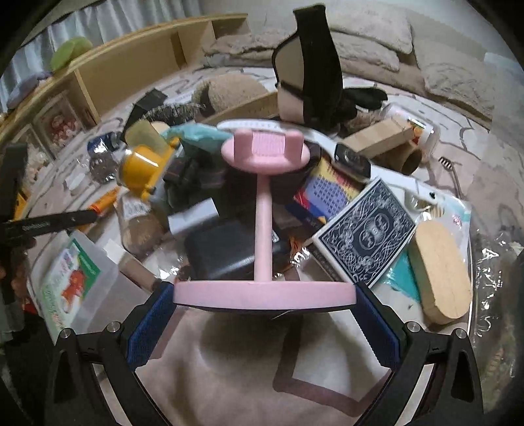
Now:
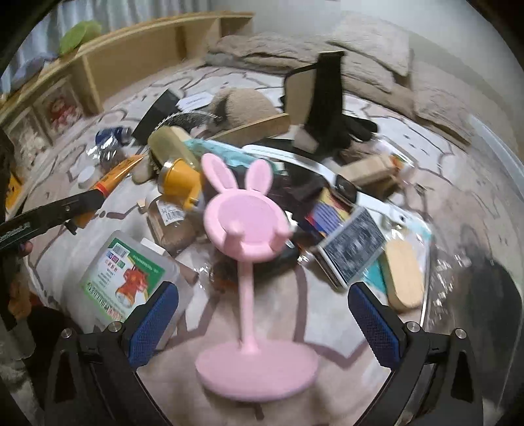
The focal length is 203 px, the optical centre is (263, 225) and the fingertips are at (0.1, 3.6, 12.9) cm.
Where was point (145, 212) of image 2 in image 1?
[118, 213]
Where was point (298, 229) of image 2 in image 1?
[287, 216]
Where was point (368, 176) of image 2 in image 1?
[380, 144]
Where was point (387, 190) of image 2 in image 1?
[407, 162]
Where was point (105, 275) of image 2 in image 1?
[58, 277]
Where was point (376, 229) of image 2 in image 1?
[399, 209]
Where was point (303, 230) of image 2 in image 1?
[295, 218]
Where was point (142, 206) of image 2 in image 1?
[117, 207]
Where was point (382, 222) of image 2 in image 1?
[406, 201]
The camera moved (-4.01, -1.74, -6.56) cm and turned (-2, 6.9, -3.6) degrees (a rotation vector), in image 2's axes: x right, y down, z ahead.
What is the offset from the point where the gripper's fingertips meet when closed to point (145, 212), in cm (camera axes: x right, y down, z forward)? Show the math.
Same point in image 1: (118, 213)
Lens distortion: too large to triangulate
Depth by eye ≈ 26.6 cm
Right of the camera ≈ -17.7 cm
Down from the camera ≈ -2.0 cm
From the fingertips = (right, down, depth) − fingertips = (-17.7, -2.0, 26.6) − (0.1, 3.6, 12.9) = (-17.8, -5.6, 13.7) cm
Between the fingers? no
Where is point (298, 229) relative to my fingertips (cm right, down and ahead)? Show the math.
Same point in image 1: (287, 216)
Lens distortion: small
Without the rotation = (287, 216) rotated by (2, -6.9, 3.6) degrees = (263, 210)
Shift in x = 263 − 298 = -35 px
Pixels from centre = 263 − 263 = 0 px
Depth = (focal length × move right − pixels from centre × move ahead) / shift = (203 × (-4.01) − 0 × (-6.56)) / (-35) = (-814.03 − 0) / (-35) = -814.03 / (-35) = 23.3 cm
Right of the camera = (x − centre x) × depth / focal length = (298 − 263) × 23.3 / 203 = 4.0 cm
Down from the camera = (y − centre y) × depth / focal length = (229 − 225) × 23.3 / 203 = 0.5 cm
From the fingertips = (right, down, depth) − fingertips = (4.0, 0.5, 23.3) − (0.1, 3.6, 12.9) = (3.9, -3.1, 10.4) cm
Between the fingers? no
